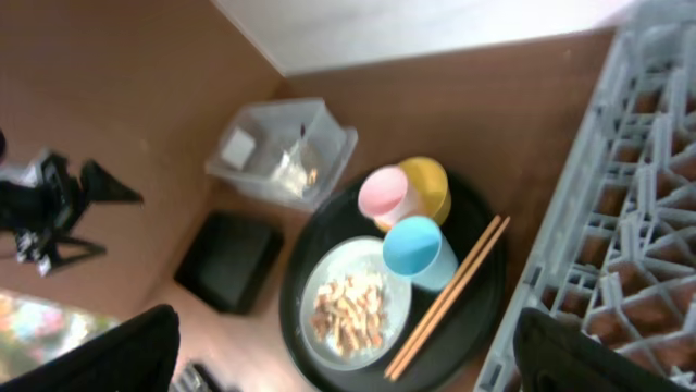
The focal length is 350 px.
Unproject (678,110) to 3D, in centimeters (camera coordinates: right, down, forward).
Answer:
(37.0, -9.3, 38.8)

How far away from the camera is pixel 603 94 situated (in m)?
0.378

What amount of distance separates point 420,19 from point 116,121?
66.9 cm

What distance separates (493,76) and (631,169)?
283 mm

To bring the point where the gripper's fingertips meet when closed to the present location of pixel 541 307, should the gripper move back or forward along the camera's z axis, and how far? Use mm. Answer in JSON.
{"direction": "forward", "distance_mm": 240}

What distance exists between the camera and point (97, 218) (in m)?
0.775

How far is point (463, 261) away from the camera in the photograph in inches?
17.05

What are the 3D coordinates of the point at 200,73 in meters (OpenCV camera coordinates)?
(-0.360, -0.302, 0.875)

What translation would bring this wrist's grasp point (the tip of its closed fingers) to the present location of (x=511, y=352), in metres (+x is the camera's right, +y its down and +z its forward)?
(0.145, 0.102, 0.209)

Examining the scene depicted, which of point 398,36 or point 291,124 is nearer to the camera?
point 398,36

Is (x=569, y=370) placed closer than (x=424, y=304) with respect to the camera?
Yes

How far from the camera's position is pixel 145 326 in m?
0.080

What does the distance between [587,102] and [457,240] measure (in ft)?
0.833

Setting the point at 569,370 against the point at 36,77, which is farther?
the point at 36,77

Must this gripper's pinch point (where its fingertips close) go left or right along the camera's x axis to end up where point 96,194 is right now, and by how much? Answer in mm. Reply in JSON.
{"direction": "left", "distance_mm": 294}

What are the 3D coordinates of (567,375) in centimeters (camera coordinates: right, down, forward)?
(4.7, 3.8, 7.3)

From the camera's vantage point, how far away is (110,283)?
818 millimetres

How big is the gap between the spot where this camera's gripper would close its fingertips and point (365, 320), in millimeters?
410

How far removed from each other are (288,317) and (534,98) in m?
0.509

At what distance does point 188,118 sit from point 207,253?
1.105ft

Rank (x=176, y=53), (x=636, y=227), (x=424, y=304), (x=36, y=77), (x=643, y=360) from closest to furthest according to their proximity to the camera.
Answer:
(x=643, y=360), (x=636, y=227), (x=424, y=304), (x=36, y=77), (x=176, y=53)

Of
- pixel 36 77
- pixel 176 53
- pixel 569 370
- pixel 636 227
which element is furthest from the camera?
pixel 176 53

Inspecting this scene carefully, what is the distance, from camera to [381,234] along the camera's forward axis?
1.817ft

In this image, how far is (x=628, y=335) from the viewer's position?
315 millimetres

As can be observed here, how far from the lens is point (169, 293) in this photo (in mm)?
851

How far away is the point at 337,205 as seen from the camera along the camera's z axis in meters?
0.641

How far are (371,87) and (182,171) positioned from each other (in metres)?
0.512
